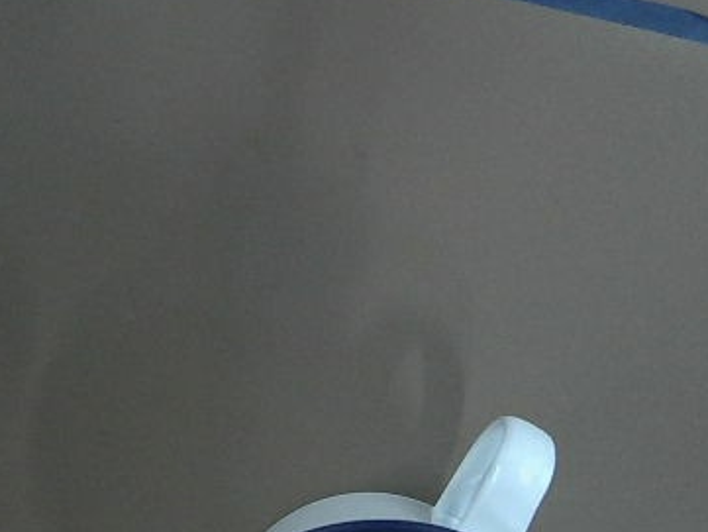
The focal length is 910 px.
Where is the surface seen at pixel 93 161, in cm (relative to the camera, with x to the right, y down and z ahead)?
(-8.7, -3.5, 30.3)

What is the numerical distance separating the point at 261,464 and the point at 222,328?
46 mm

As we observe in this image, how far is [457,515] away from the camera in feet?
0.744

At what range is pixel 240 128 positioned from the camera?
0.305 metres

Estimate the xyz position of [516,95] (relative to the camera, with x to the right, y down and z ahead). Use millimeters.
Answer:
(54, -56, 307)

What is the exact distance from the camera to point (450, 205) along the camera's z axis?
30.3cm

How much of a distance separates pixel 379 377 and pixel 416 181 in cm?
6.6

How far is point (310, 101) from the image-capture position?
0.306 m

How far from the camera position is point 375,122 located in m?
0.305

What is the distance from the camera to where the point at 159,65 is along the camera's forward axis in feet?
1.007

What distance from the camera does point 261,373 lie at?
0.972ft

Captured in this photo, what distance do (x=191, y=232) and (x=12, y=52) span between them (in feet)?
0.283

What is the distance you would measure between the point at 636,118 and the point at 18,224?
20.7 centimetres

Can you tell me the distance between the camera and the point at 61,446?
29.3 centimetres

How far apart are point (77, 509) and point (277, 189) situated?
124 mm

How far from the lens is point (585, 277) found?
30.0 centimetres

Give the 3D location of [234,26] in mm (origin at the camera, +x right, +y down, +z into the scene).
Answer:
(-40, -80, 309)

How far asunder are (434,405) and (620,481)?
0.065 m
